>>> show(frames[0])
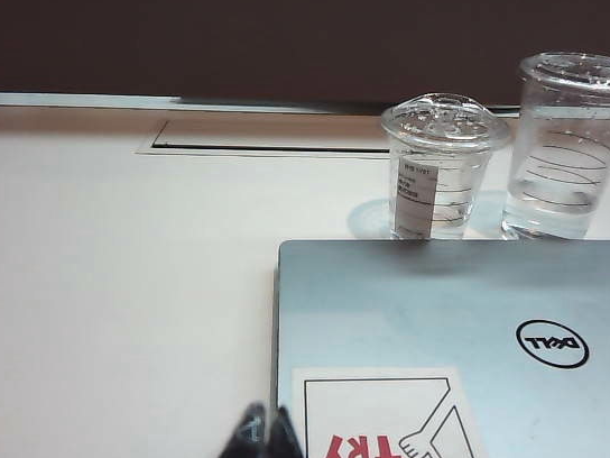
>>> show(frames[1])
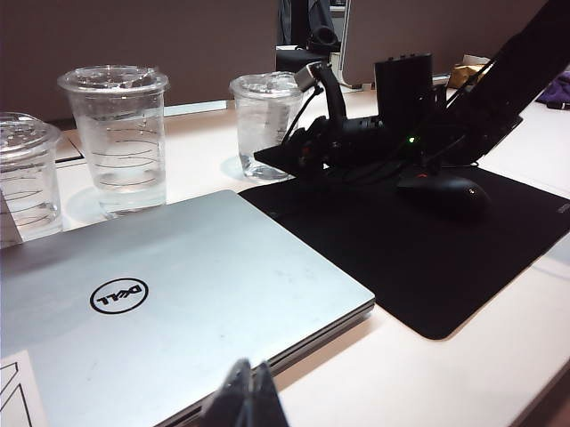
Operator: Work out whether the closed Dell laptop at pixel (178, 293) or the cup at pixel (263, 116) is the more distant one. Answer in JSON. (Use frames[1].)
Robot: {"value": "cup"}
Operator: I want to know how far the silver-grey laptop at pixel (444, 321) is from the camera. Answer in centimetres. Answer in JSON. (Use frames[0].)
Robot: {"value_cm": 31.6}
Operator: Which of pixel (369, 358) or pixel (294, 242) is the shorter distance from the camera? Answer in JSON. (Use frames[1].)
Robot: {"value": "pixel (369, 358)"}
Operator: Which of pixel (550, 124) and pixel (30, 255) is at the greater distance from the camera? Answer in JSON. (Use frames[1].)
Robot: {"value": "pixel (550, 124)"}
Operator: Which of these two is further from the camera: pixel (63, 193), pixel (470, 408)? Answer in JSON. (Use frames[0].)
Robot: {"value": "pixel (63, 193)"}
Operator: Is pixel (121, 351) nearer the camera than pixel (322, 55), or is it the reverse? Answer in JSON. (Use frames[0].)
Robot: {"value": "pixel (121, 351)"}
